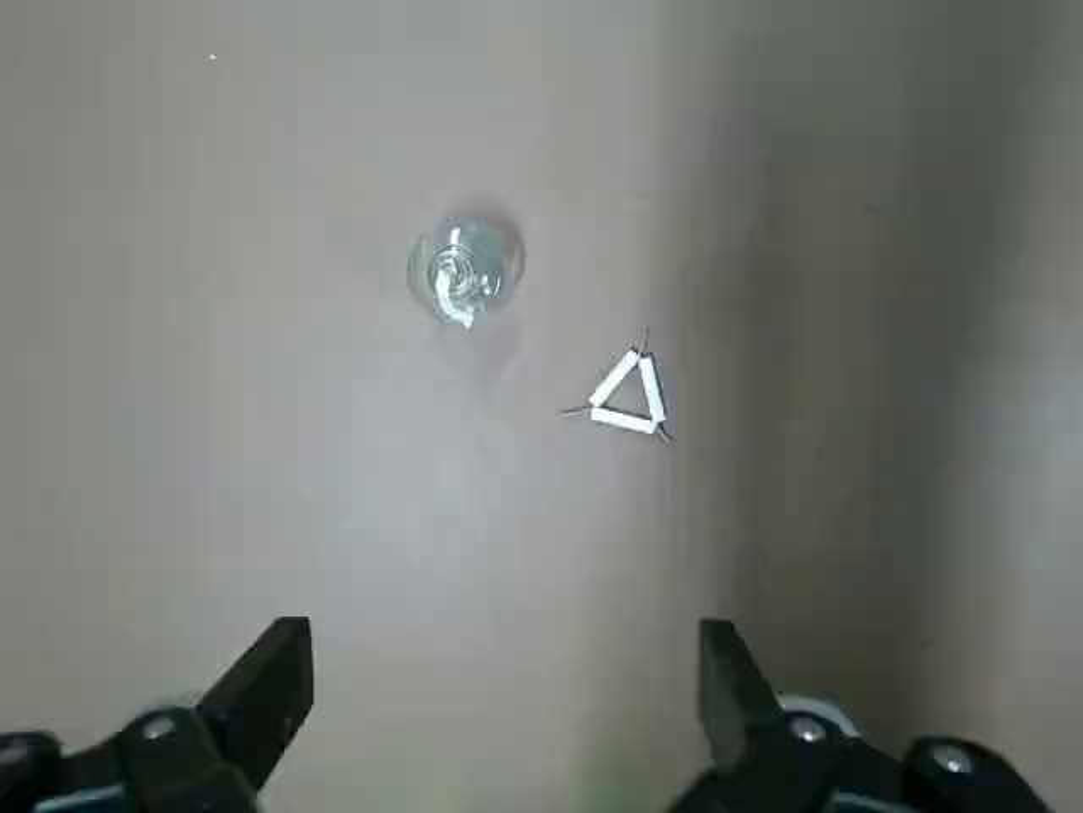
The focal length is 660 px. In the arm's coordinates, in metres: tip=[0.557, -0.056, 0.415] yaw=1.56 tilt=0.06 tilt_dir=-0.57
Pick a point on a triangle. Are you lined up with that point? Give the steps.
Triangle: at (625, 419)
Spot straight below the gripper: (558, 389)
Error right in the picture ≈ 0.057 m
Error up in the picture ≈ -0.026 m
Picture right, in the arm's axes = (cos(yaw), sin(yaw)) = (cos(1.56), sin(1.56)) = (0.011, 1.000)
Picture up, in the arm's axes = (-sin(yaw), cos(yaw)) = (-1.000, 0.011)
Move = error right × picture right + error up × picture up = 0.057 × (0.011, 1.000) + (-0.026) × (-1.000, 0.011) = (0.027, 0.057) m
Target = tip + move = (0.557, -0.056) + (0.027, 0.057) = (0.584, 0.001) m
Length of the move = √(0.027² + 0.057²) = 0.063 m
Lined up (within 0.02 m)? 0.063 ≥ 0.02, so no
